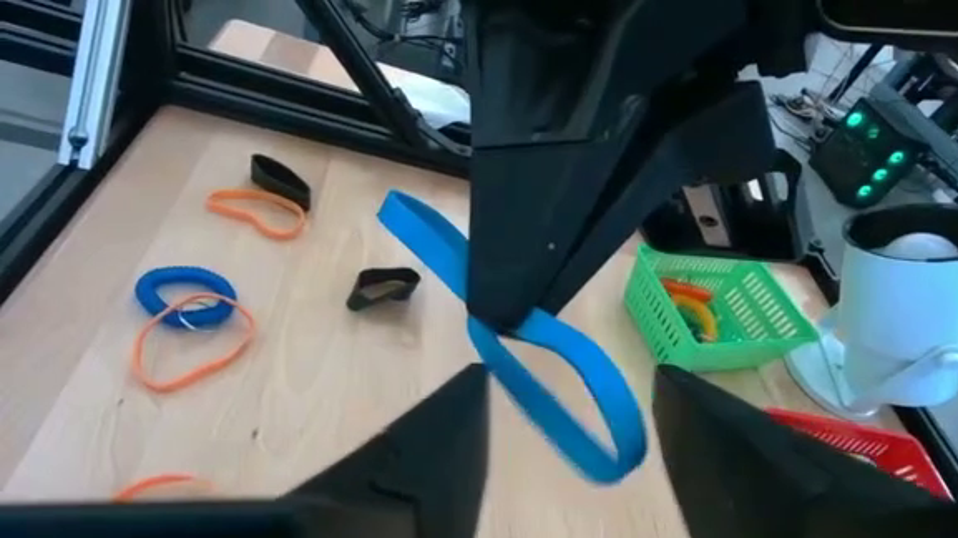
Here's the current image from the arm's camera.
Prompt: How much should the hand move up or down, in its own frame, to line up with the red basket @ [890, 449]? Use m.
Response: 0.208 meters down

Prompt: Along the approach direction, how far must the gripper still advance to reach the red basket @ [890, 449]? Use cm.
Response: around 26.1 centimeters

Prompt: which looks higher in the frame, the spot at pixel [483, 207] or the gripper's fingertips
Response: the spot at pixel [483, 207]

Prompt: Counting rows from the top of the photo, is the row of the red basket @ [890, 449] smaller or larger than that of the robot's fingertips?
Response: larger

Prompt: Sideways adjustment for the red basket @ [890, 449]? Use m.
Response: 0.277 meters right

